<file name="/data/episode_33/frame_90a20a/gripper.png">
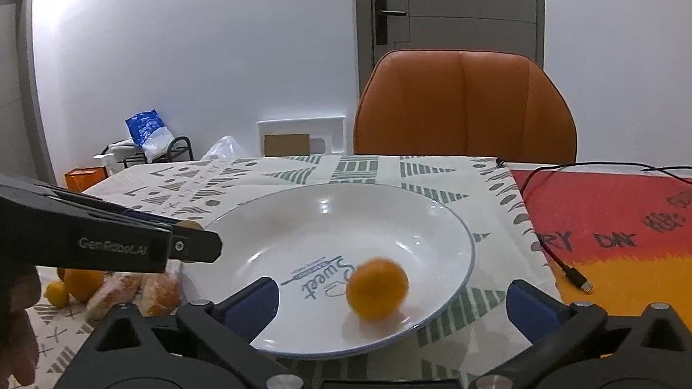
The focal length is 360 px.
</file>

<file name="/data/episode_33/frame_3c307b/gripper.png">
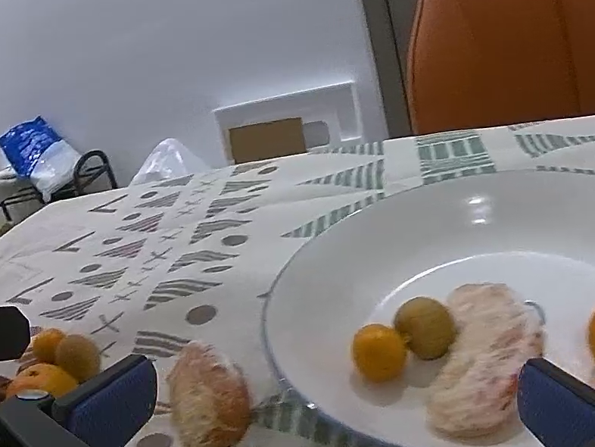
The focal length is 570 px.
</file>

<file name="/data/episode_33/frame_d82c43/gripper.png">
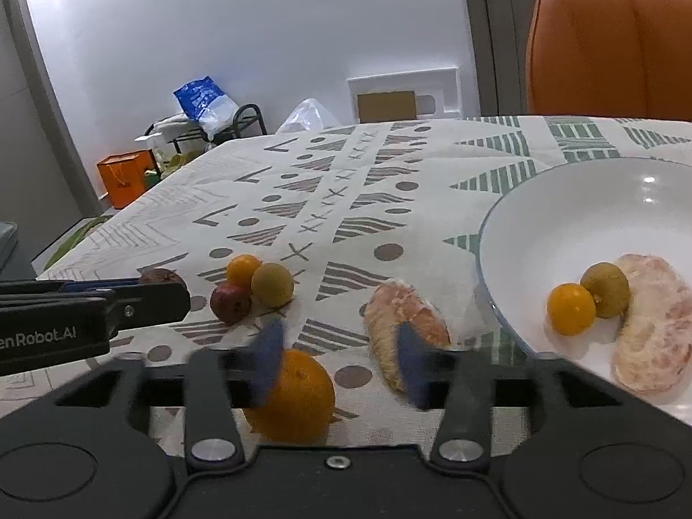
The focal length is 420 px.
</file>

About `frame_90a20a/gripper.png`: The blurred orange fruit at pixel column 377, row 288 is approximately 3.4cm in width.
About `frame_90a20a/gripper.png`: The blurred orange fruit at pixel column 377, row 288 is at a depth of 19.5cm.
